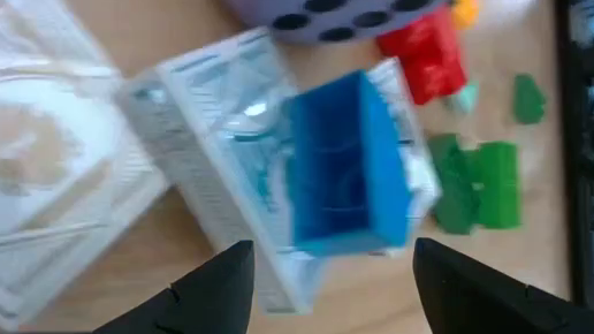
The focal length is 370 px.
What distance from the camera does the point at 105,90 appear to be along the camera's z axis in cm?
11.7

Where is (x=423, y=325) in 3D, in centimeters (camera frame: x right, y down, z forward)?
(8.6, 10.8, 24.7)

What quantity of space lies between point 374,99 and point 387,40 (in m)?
0.10

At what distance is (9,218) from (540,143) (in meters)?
0.52

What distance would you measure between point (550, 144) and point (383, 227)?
0.47 meters

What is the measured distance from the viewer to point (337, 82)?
143mm

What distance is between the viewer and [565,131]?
20.50 inches

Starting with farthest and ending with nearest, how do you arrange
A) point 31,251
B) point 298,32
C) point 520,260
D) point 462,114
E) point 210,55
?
1. point 520,260
2. point 462,114
3. point 298,32
4. point 210,55
5. point 31,251

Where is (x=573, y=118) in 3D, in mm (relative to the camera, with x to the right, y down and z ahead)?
(384, -68, 516)

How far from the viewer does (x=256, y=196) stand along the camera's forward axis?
0.396 feet

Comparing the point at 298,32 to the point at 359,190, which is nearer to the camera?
the point at 359,190

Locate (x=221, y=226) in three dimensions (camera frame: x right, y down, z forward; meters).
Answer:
(-0.025, 0.020, 0.123)

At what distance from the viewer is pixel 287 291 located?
0.409ft

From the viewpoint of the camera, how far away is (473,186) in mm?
263

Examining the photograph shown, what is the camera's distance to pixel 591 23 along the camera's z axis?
55.1cm

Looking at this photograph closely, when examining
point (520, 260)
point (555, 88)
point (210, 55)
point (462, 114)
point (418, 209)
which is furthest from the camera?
point (555, 88)

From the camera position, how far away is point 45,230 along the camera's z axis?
100 mm

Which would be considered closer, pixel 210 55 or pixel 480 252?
pixel 210 55

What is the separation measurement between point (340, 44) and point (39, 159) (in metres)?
0.16

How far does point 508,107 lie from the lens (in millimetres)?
388

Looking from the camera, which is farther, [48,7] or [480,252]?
[480,252]

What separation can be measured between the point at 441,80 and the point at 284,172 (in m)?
0.15
